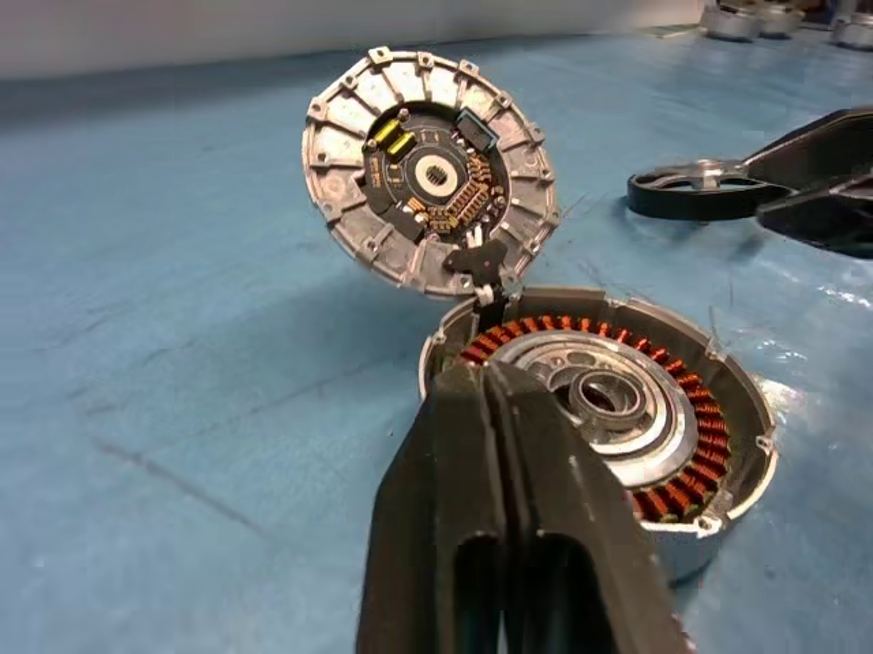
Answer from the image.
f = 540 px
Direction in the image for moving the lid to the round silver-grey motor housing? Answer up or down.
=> down
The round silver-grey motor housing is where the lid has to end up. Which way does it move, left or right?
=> right
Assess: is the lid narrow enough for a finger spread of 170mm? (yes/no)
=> yes
